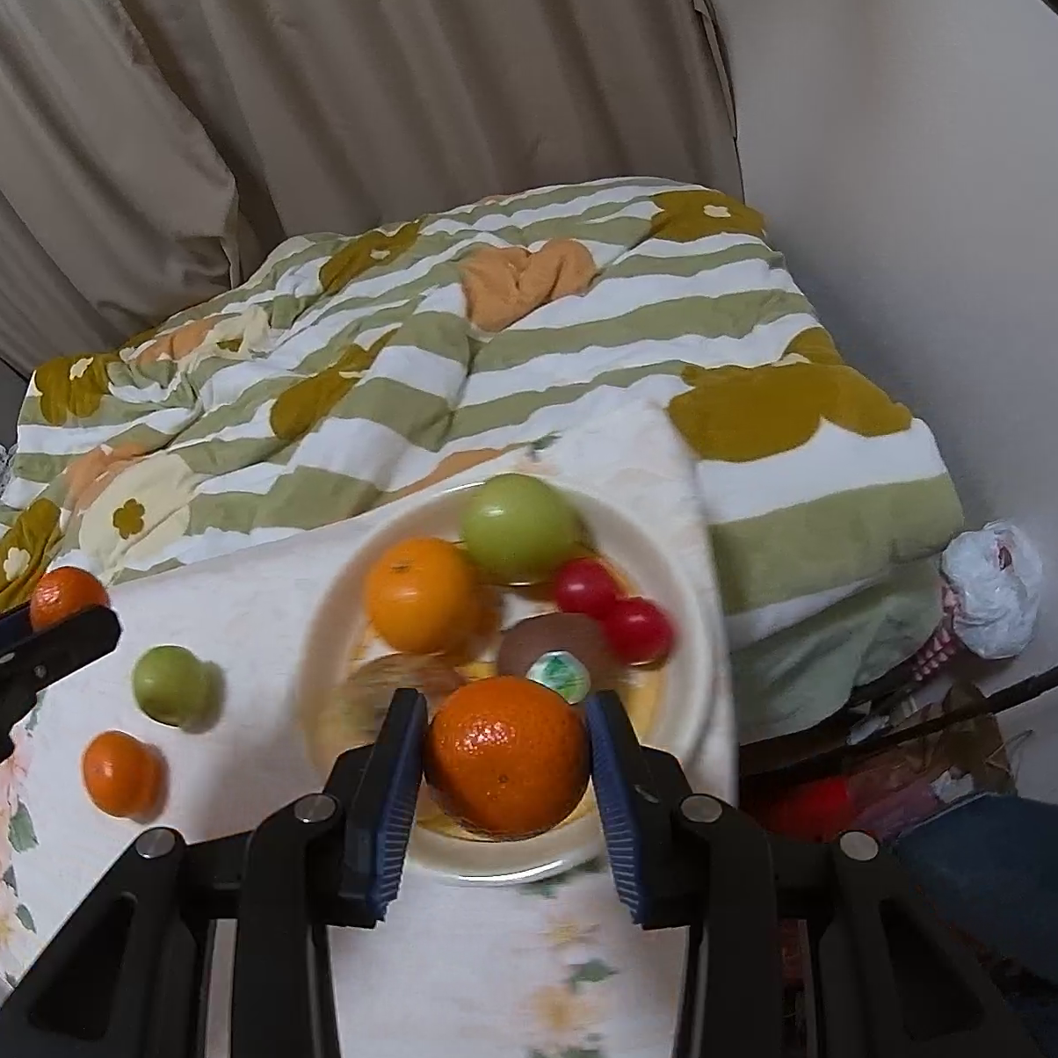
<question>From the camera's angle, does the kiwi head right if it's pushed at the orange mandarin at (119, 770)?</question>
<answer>no</answer>
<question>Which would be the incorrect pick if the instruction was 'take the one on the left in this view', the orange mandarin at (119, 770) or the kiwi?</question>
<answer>the kiwi</answer>
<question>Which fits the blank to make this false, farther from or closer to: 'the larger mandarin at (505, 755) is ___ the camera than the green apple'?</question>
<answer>farther from</answer>
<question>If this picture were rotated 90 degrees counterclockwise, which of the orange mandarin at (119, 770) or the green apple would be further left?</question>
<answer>the green apple</answer>
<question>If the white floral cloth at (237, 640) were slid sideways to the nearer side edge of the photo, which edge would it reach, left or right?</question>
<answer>left</answer>
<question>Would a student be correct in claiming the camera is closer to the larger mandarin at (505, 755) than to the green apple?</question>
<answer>yes</answer>
